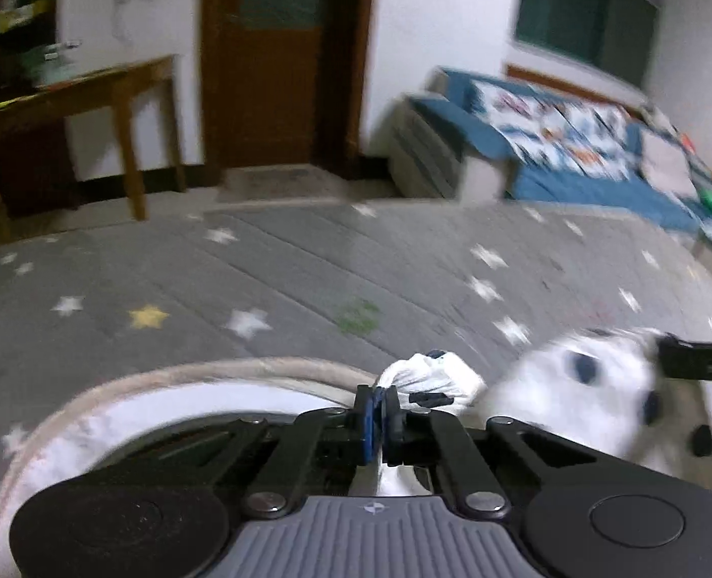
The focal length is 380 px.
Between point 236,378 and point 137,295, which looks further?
point 137,295

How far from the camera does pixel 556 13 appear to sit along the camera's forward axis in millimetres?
2020

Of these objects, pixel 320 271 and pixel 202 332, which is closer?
pixel 202 332

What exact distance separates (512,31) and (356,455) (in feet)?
10.13

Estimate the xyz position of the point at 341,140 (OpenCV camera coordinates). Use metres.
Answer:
(-0.092, -0.870, 2.074)

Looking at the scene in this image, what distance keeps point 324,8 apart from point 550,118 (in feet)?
4.57

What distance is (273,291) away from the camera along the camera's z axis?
25.5 cm

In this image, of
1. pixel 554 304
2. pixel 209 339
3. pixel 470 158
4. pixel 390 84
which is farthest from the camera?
pixel 390 84

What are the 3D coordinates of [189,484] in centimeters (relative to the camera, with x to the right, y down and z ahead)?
(-3.3, 3.8, 6.1)

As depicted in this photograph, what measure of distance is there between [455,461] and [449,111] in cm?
159.0

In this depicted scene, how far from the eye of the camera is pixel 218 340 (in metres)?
0.22

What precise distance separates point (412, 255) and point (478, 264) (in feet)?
0.18

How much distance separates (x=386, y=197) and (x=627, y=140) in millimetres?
1748

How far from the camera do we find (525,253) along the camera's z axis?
0.32 metres

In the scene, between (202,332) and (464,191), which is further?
(464,191)

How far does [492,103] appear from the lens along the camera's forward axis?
165.5 centimetres

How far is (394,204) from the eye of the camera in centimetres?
37.4

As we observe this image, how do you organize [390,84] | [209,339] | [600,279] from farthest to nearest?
[390,84] → [600,279] → [209,339]

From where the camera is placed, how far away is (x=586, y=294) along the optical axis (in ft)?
0.92

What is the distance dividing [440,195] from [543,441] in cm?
138.6

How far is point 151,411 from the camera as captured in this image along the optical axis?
173 millimetres

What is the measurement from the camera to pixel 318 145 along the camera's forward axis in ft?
7.03

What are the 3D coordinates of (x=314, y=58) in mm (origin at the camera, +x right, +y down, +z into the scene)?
(-249, -1298, 1809)
